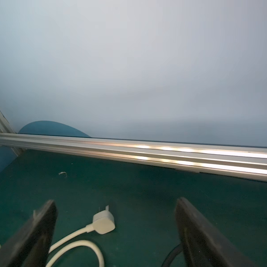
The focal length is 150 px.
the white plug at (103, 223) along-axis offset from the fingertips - 10.3 cm
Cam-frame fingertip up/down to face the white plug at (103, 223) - down
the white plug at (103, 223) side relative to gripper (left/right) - left
